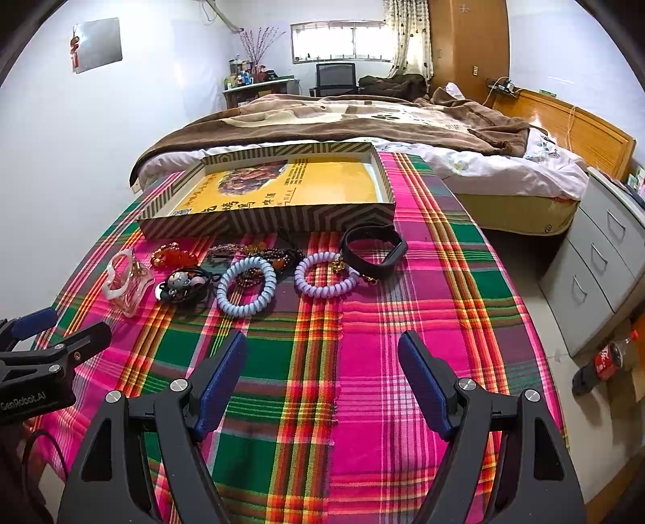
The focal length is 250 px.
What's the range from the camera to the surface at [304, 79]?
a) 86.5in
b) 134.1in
a
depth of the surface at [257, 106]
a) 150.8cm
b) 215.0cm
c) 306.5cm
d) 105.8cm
d
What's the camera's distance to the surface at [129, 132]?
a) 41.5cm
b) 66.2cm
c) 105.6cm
c
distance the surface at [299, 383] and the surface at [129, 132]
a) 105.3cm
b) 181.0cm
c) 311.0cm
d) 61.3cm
b
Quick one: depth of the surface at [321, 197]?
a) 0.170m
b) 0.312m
b
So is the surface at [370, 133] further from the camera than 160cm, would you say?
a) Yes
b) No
b
